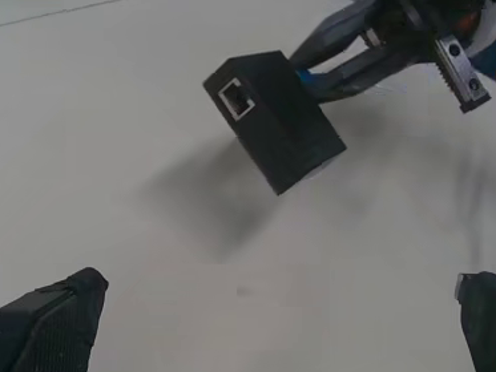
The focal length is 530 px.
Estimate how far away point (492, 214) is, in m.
0.36
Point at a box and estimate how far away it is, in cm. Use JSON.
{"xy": [274, 122], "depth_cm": 21.9}
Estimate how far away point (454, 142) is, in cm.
41.4
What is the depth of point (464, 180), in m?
0.38
